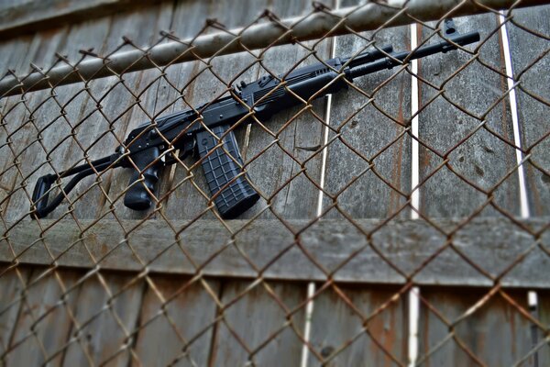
distance from the rifle barrel @ [413, 54] to the gray wooden plank @ [457, 127] (cm)? Just the number.
17
Ranking the spot at [424, 260] and the rifle barrel by distance from the camera, which comes out farther?
rifle barrel
Depth reading at the gray wooden plank @ [457, 127] (cm)? Just the number.
148
